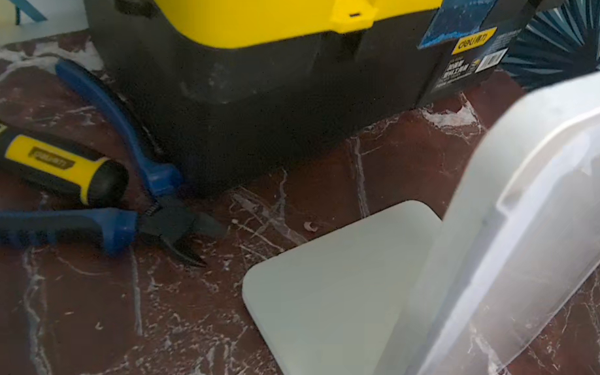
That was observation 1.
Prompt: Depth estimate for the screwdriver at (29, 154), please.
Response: 10.4 inches

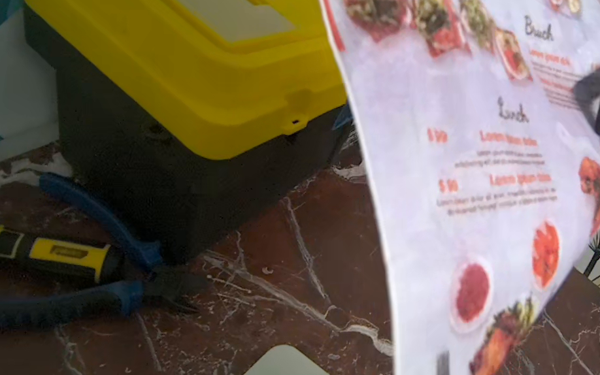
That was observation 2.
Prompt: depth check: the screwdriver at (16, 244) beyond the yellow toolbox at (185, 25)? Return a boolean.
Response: True

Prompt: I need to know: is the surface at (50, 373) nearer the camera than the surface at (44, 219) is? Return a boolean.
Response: True

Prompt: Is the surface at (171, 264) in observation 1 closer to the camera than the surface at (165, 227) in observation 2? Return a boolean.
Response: True

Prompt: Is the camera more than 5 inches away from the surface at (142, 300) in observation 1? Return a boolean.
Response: True

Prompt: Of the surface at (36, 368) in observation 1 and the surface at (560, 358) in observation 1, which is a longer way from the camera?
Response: The surface at (560, 358) in observation 1

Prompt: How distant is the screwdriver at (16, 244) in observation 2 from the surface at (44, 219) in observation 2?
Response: 1.9 inches

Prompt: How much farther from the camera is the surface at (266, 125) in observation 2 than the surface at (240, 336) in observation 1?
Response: 1.7 inches

